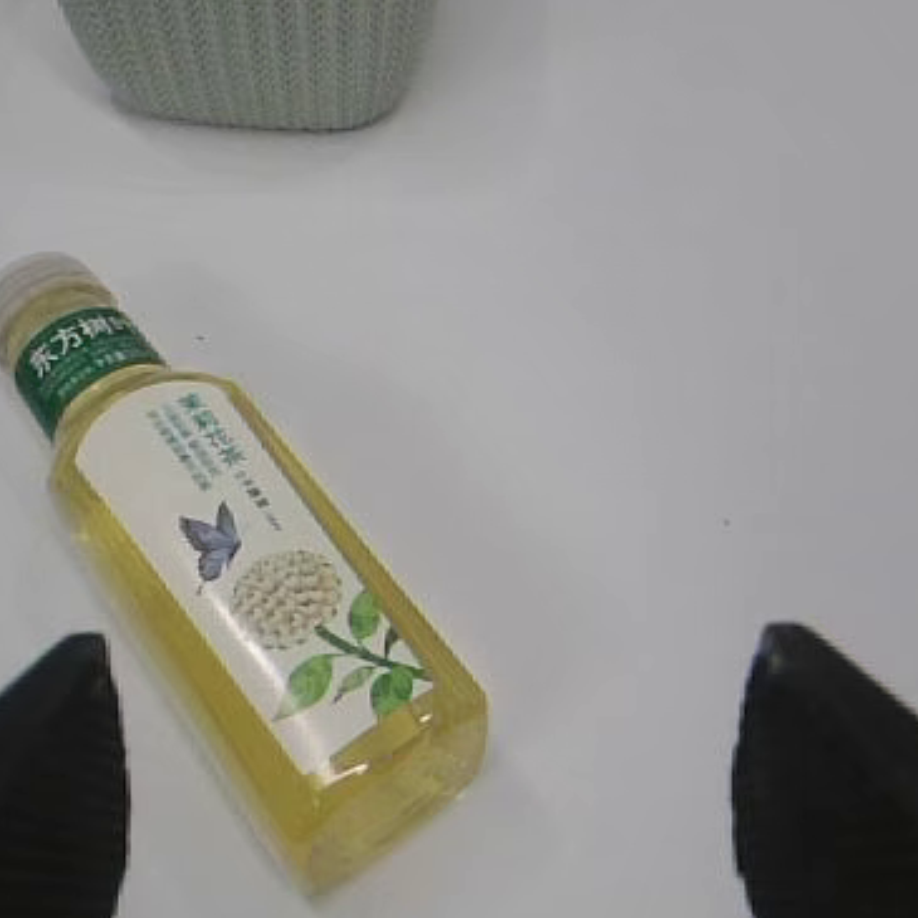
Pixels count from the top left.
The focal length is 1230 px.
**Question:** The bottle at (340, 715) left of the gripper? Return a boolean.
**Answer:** True

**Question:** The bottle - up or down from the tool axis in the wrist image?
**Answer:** Down.

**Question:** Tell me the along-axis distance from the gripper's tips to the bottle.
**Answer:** 134 mm.

